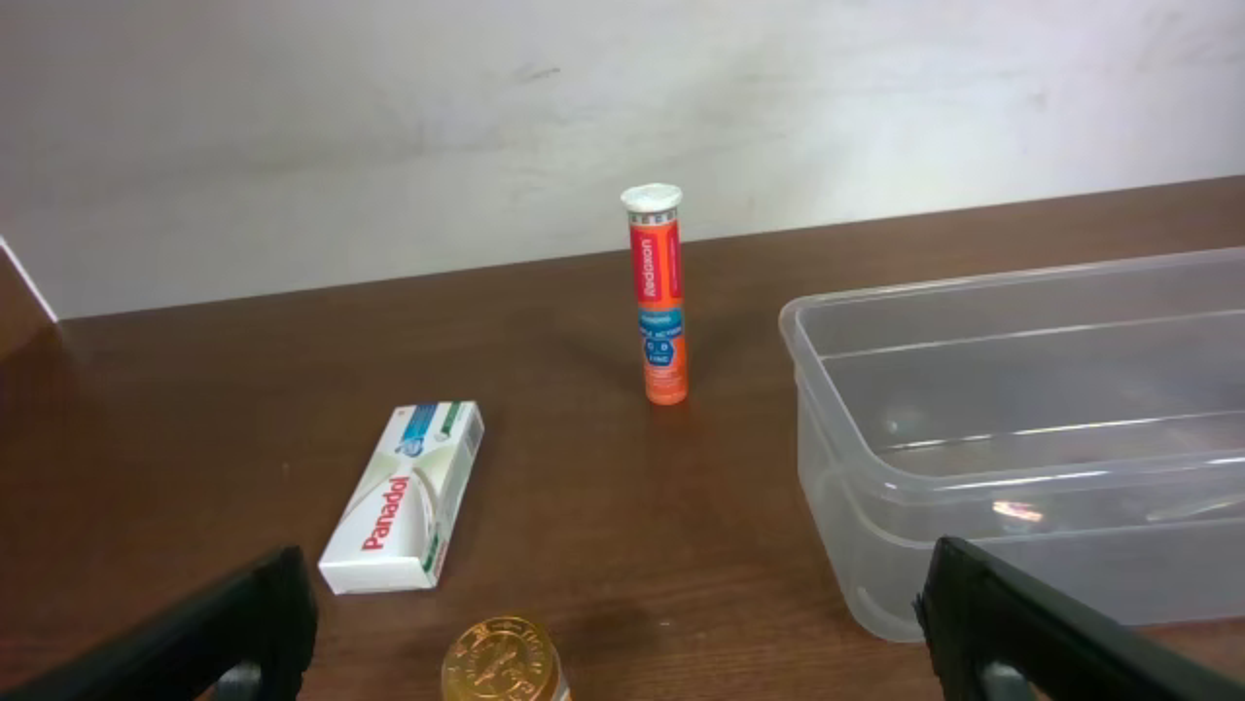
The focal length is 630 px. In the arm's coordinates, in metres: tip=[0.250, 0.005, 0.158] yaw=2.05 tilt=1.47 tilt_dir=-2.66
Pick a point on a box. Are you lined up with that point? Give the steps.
Box: at (386, 548)
Going straight down, the gripper lands: below the image
Offset right in the image ~ -0.125 m
Offset up in the image ~ 0.139 m
Image right, in the arm's axes = (cos(yaw), sin(yaw)) = (cos(2.05), sin(2.05)) = (-0.461, 0.887)
Image up, in the arm's axes = (-sin(yaw), cos(yaw)) = (-0.887, -0.461)
Move = offset right * image right + offset up * image up = -0.125 * (-0.461, 0.887) + 0.139 * (-0.887, -0.461) = (-0.066, -0.175) m
Target = tip + move = (0.250, 0.005) + (-0.066, -0.175) = (0.184, -0.170) m
Length of the move = sqrt((-0.066)**2 + (-0.175)**2) = 0.187 m
Lined up (within 0.02 m)? 0.187 >= 0.02, so no
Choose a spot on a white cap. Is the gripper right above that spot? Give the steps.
White cap: at (654, 197)
Going straight down, the gripper lands: below the image
Offset right in the image ~ 0.014 m
Offset up in the image ~ 0.268 m
Image right, in the arm's axes = (cos(yaw), sin(yaw)) = (cos(2.05), sin(2.05)) = (-0.461, 0.887)
Image up, in the arm's axes = (-sin(yaw), cos(yaw)) = (-0.887, -0.461)
Move = offset right * image right + offset up * image up = 0.014 * (-0.461, 0.887) + 0.268 * (-0.887, -0.461) = (-0.244, -0.111) m
Target = tip + move = (0.250, 0.005) + (-0.244, -0.111) = (0.006, -0.106) m
Length of the move = sqrt((-0.244)**2 + (-0.111)**2) = 0.268 m
Lined up (within 0.02 m)? 0.268 >= 0.02, so no
